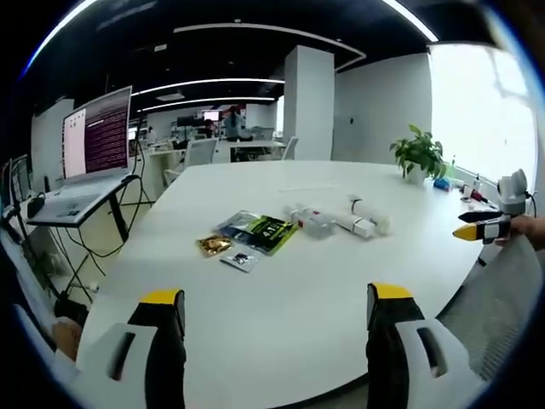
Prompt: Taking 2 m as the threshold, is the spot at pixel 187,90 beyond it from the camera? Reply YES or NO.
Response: YES

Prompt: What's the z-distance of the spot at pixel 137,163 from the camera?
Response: 1.93 m

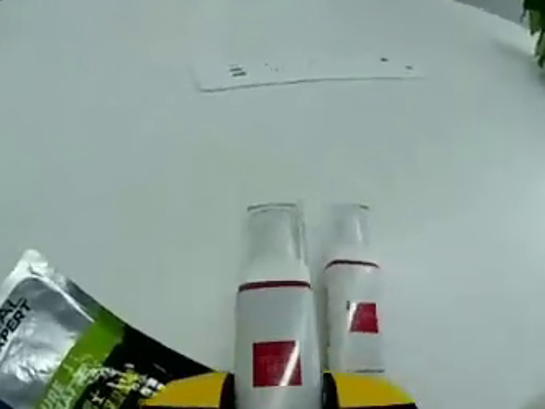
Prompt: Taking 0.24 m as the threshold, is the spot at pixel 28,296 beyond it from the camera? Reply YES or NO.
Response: NO

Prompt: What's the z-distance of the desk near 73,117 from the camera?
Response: 0.25 m

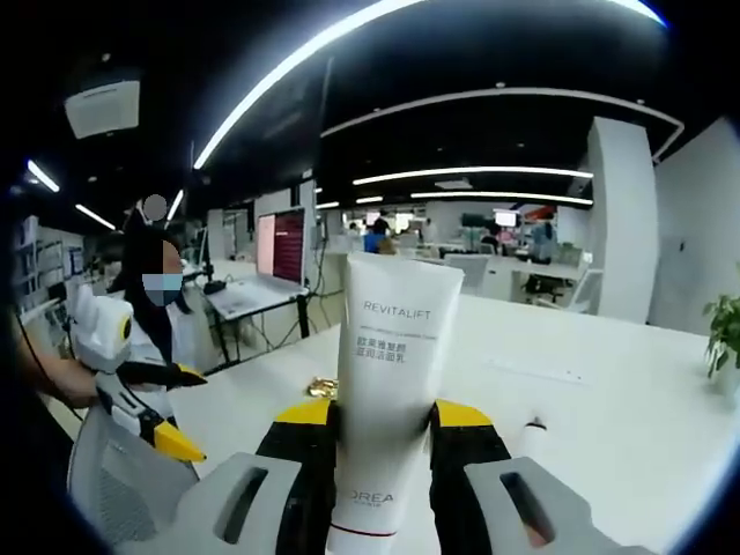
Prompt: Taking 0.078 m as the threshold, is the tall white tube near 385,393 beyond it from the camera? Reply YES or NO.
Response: YES

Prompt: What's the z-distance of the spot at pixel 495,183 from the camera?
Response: 5.04 m

